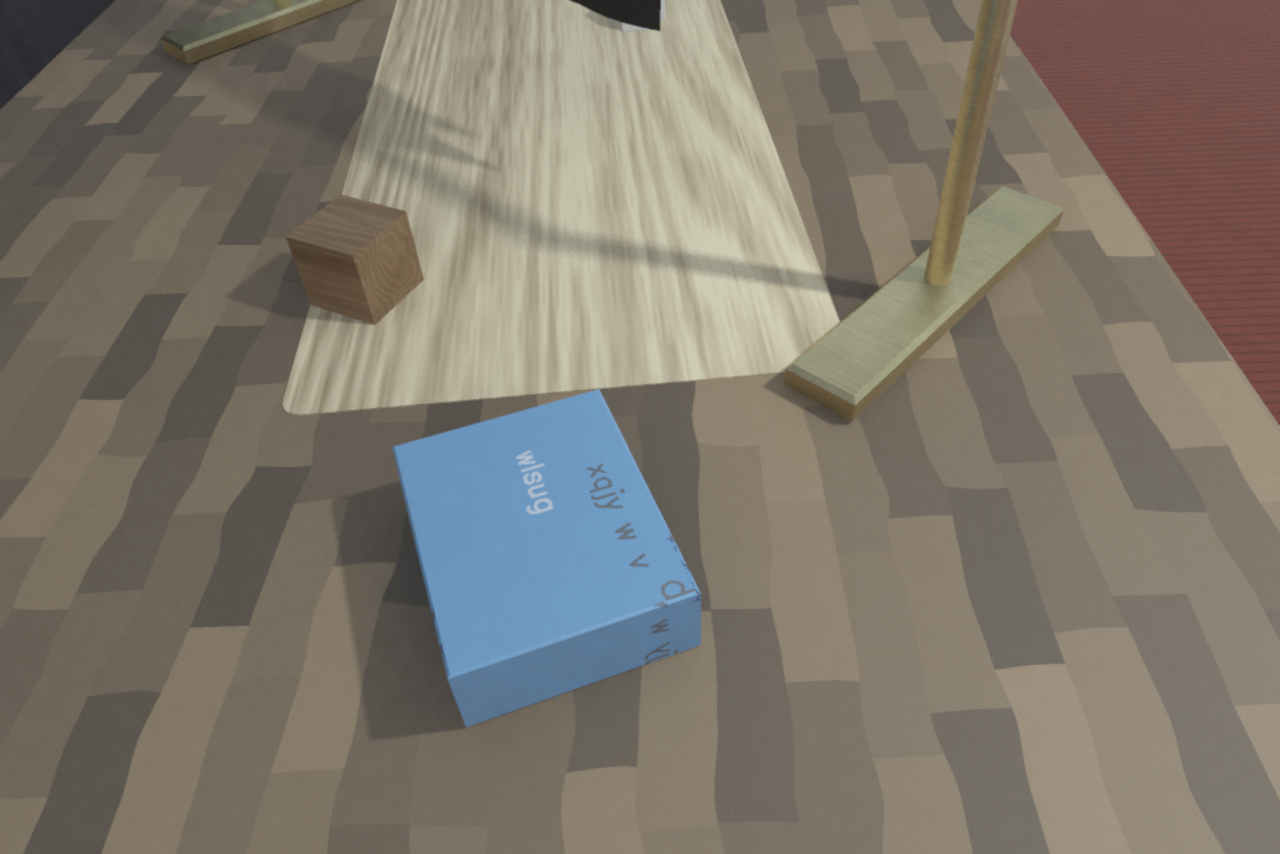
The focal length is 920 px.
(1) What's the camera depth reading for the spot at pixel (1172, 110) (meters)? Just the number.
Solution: 1.899
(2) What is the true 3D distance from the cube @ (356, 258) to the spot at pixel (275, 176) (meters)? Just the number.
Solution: 0.151
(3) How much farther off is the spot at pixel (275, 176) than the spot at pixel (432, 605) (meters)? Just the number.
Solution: 0.222
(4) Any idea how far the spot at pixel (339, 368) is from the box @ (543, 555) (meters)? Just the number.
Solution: 0.149
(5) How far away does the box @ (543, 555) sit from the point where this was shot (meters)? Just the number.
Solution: 0.258
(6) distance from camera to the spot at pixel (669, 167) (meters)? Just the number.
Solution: 0.457
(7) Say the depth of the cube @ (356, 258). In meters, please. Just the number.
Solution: 0.357
